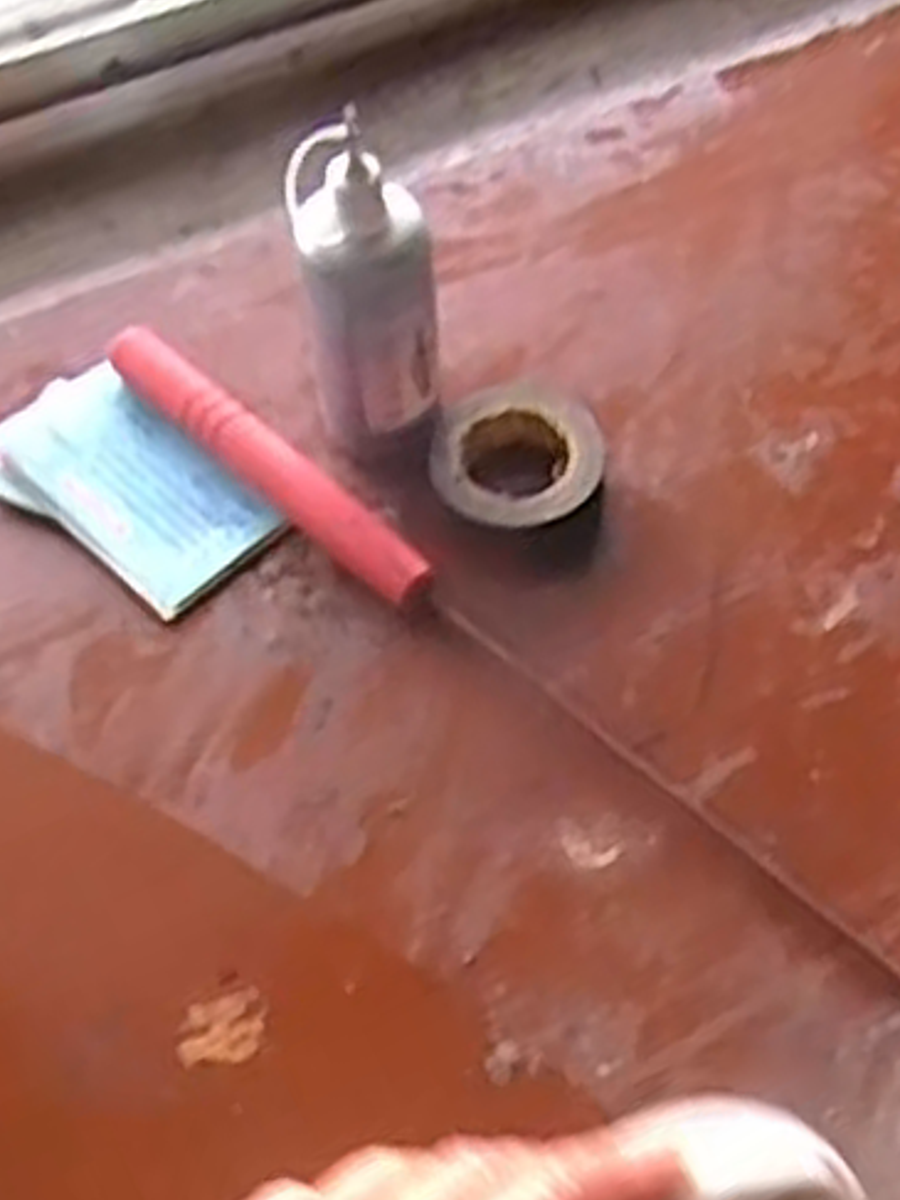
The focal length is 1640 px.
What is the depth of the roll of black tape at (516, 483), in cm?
53.2
